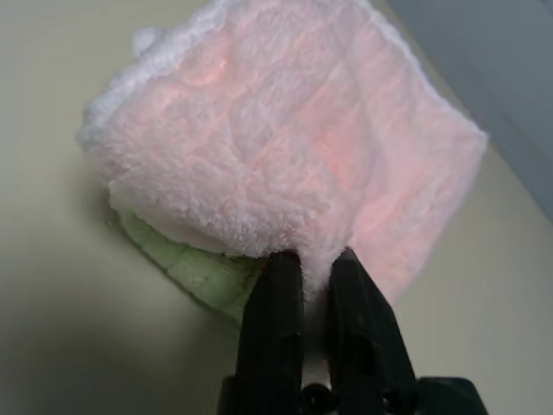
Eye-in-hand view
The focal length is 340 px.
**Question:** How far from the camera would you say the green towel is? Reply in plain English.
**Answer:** Its depth is about 12.2 centimetres.

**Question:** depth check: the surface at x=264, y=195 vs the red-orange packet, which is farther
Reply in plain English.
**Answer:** I don't see a red-orange packet.

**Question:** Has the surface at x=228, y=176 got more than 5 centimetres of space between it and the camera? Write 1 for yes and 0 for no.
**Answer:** 1

